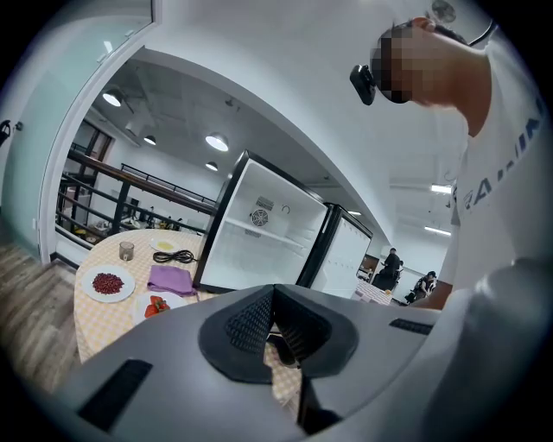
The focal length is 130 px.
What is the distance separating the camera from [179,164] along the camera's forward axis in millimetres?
4333

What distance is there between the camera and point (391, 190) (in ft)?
9.974

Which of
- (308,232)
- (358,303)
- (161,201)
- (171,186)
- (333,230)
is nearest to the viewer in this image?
(358,303)

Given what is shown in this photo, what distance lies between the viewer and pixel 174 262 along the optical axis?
44.4 cm

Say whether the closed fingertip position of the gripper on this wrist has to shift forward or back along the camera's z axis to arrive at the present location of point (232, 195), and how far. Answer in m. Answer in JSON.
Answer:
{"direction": "forward", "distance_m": 0.249}

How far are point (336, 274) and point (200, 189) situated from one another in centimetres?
587.9

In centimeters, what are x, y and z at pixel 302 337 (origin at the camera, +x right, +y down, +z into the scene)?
(1.9, 8.0, 7.1)

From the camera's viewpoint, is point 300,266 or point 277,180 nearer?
point 277,180

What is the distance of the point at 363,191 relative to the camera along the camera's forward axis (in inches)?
86.17

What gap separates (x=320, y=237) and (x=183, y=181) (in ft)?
19.472

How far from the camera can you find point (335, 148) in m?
1.604

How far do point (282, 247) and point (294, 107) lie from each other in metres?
1.516

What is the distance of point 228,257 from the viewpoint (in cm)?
58.7

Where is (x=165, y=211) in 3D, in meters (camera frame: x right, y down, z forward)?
(-3.919, -0.368, 3.855)

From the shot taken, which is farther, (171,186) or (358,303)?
(171,186)

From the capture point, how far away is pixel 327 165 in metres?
1.711

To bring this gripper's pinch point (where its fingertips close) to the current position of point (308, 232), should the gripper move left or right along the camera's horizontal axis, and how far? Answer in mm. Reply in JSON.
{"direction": "right", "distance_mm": 140}

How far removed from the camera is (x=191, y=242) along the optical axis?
0.718 meters

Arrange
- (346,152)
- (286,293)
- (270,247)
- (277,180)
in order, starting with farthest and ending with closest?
(346,152) → (270,247) → (277,180) → (286,293)

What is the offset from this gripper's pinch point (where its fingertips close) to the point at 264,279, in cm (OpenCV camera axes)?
(-5.6, 21.6, 46.4)

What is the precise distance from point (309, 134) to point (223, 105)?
7.209ft

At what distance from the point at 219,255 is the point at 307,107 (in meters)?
1.811

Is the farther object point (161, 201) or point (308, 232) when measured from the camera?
point (161, 201)

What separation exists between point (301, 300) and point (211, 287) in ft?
1.334

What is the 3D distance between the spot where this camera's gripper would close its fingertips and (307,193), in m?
0.408

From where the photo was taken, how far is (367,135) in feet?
6.336

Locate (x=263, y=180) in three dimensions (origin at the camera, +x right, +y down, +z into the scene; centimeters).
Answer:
(-4.2, -14.9, 46.7)
